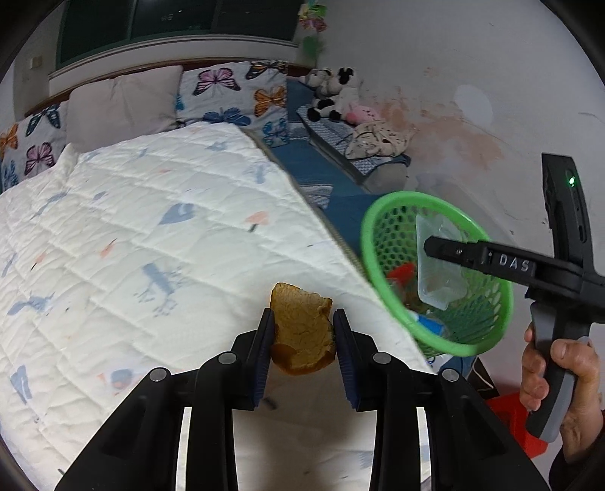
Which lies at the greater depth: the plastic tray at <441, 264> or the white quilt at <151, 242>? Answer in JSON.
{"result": "white quilt"}
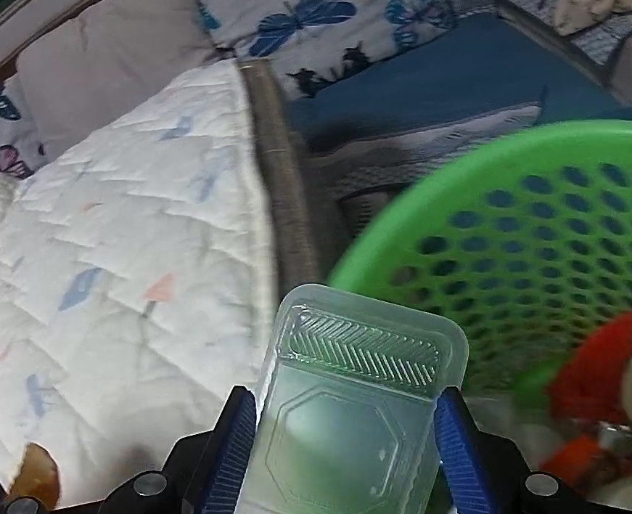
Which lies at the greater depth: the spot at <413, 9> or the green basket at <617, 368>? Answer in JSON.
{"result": "spot at <413, 9>"}
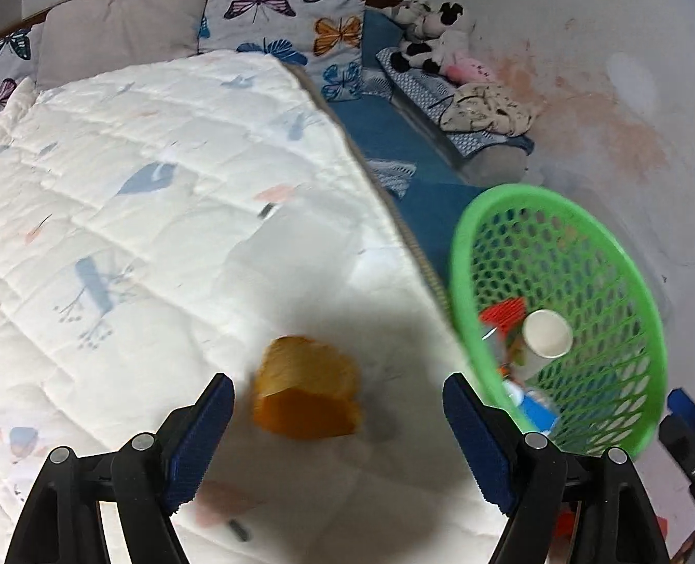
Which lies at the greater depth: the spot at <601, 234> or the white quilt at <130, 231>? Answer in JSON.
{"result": "spot at <601, 234>"}
